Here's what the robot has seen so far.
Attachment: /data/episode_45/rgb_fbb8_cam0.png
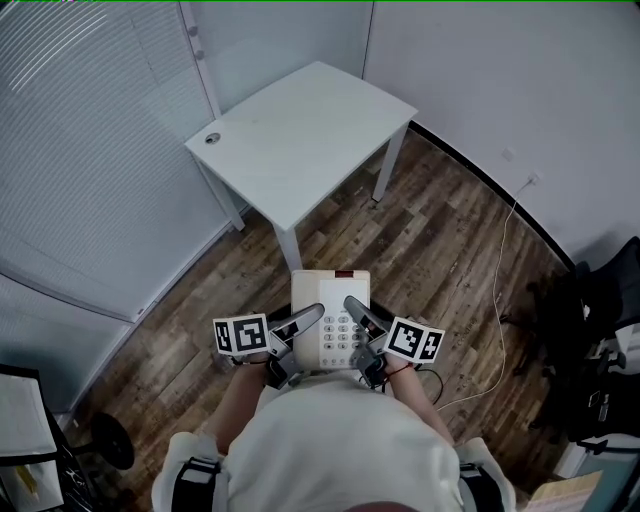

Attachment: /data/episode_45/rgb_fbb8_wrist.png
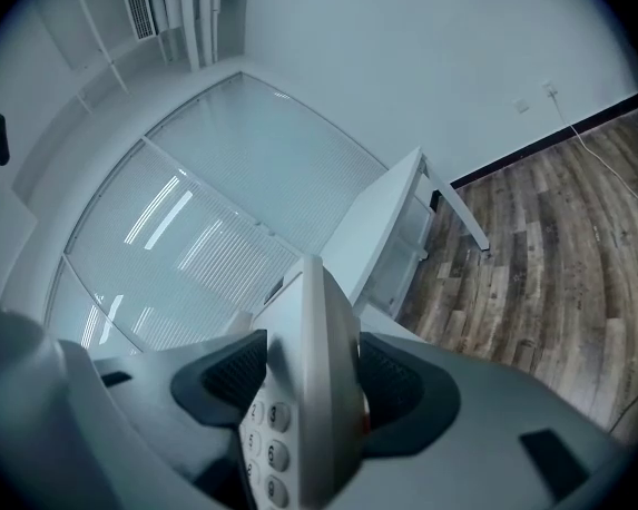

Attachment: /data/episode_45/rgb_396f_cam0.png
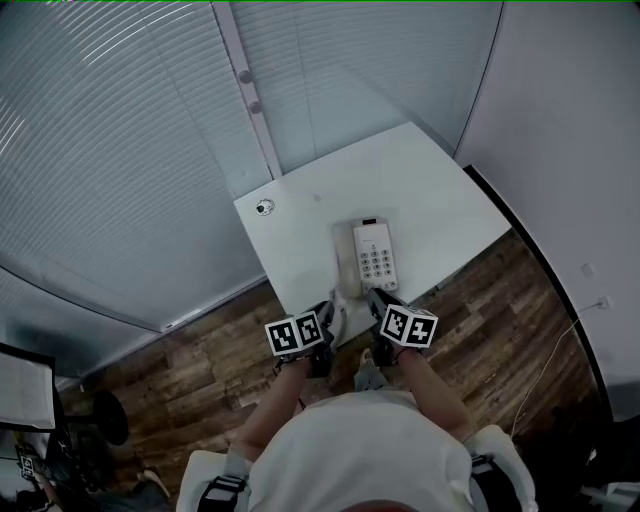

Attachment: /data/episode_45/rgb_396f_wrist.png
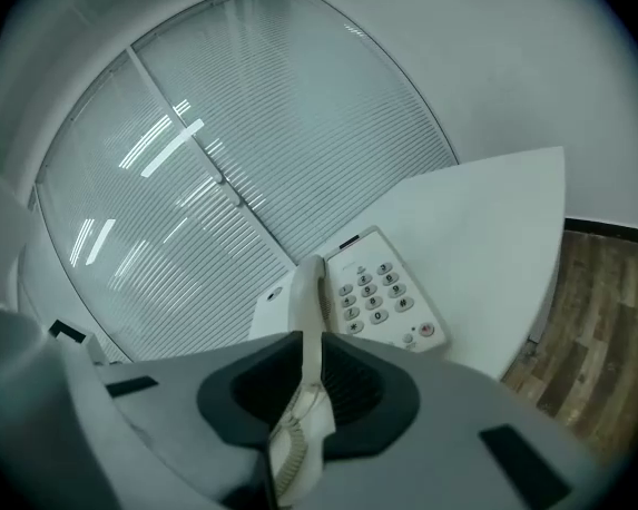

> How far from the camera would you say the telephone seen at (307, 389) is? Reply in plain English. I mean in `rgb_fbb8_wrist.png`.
Along the camera's viewing axis, the telephone seen at (307, 389) is 5.8 cm out.
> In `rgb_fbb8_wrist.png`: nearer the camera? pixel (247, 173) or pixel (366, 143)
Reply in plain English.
Comparing pixel (247, 173) and pixel (366, 143), the smaller distance from the camera belongs to pixel (247, 173).
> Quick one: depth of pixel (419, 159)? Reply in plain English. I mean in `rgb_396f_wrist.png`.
The distance from the camera to pixel (419, 159) is 69.9 cm.
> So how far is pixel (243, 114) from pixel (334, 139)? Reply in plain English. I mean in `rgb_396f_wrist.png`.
Pixel (334, 139) lies at a distance from pixel (243, 114) of about 38.2 cm.
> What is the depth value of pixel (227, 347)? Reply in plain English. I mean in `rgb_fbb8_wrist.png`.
Along the camera's viewing axis, pixel (227, 347) is 6.3 cm out.
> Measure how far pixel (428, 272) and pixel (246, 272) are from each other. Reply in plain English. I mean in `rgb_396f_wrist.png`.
distance from pixel (428, 272) to pixel (246, 272) is roughly 60.1 cm
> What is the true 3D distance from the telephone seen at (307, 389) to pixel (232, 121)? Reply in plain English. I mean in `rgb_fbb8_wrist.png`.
The estimated distance from pixel (232, 121) to the telephone seen at (307, 389) is 154.4 cm.
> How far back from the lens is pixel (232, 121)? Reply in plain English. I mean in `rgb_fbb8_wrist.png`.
Seen from the camera, pixel (232, 121) lies at a depth of 97.0 cm.
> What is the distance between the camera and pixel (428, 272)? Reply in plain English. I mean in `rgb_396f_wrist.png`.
Looking through the camera, pixel (428, 272) is about 21.8 cm away.
